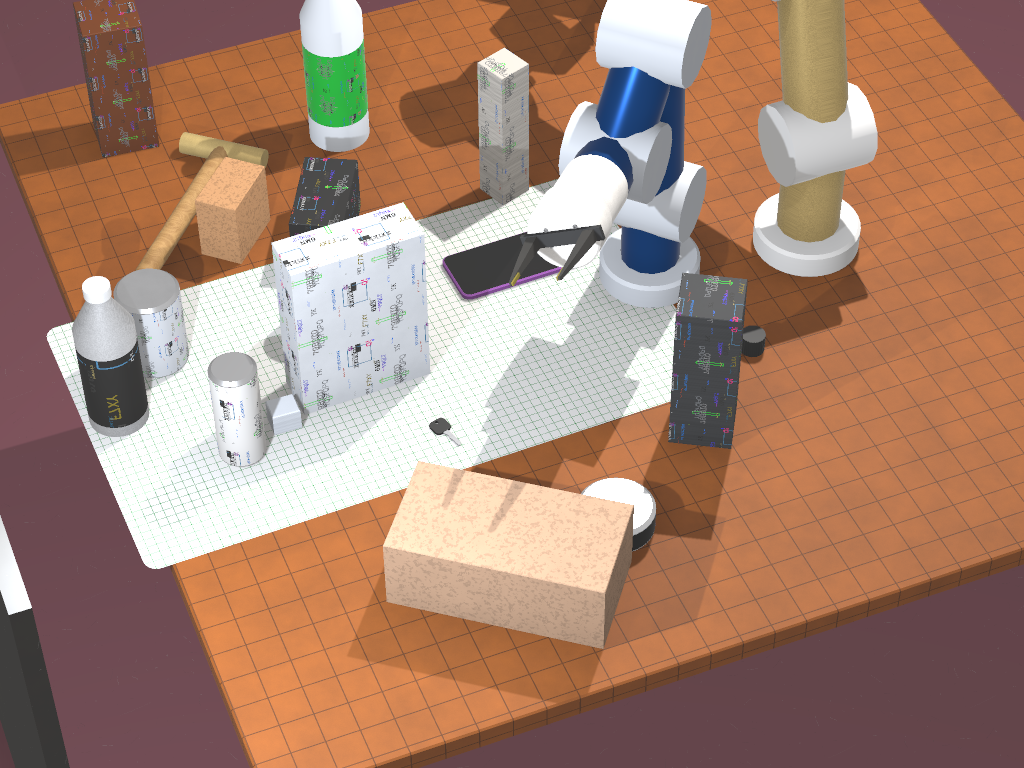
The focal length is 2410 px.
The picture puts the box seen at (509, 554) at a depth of 2.46 m.
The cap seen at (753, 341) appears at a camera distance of 2.76 m.
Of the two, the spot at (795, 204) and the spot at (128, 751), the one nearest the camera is the spot at (795, 204).
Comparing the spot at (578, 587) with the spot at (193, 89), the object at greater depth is the spot at (193, 89).
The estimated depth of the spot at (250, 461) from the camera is 2.66 m.
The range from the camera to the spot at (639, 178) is 2.61 m.
